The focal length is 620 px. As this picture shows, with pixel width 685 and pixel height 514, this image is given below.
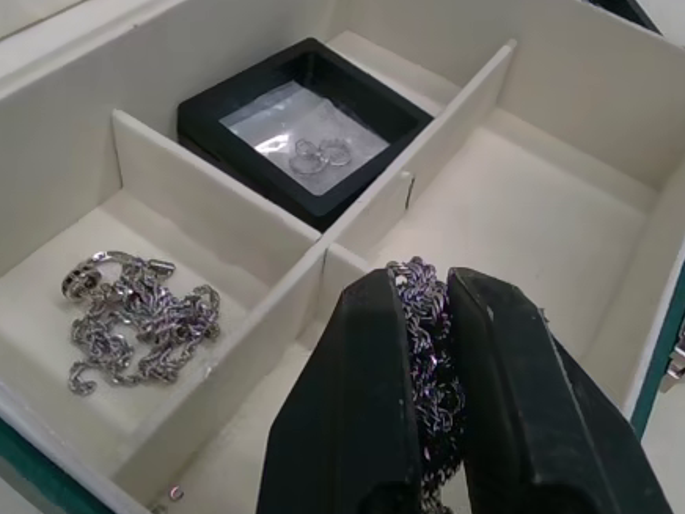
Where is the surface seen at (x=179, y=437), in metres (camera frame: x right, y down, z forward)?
(-0.038, 0.042, 0.149)

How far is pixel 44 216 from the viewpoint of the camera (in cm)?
18.7

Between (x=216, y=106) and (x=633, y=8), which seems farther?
(x=633, y=8)

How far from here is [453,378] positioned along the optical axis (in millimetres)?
84

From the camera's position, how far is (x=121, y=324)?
0.584 feet

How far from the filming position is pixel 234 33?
21.7 cm

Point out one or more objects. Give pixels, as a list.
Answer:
- chain [426,370]

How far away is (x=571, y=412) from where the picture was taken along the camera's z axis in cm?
6.4

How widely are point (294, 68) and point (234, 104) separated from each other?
32mm

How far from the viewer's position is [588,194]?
244 mm

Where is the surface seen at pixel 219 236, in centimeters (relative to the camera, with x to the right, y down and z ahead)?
(-3.7, -0.6, 19.0)

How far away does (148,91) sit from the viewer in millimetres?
195

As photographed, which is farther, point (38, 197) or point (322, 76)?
point (322, 76)

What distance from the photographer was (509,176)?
0.800ft

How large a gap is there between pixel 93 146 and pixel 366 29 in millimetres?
140

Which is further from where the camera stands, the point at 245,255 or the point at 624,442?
the point at 245,255

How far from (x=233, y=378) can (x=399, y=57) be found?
17.2 cm

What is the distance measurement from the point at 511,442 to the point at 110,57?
161 millimetres
